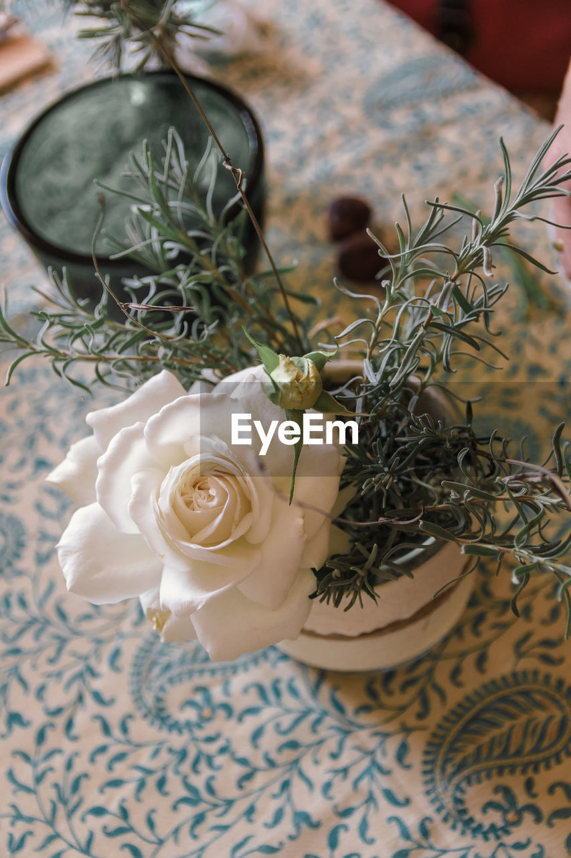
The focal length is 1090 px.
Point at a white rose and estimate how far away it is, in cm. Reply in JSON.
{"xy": [197, 515], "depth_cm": 33.1}
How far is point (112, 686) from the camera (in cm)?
47.7
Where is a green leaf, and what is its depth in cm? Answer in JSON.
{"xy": [296, 444], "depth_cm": 30.6}
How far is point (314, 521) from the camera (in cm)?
34.3
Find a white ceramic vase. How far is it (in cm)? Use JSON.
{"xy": [396, 600], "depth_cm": 38.9}
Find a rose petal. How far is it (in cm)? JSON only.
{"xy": [251, 621], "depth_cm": 34.4}
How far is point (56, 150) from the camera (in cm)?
57.6
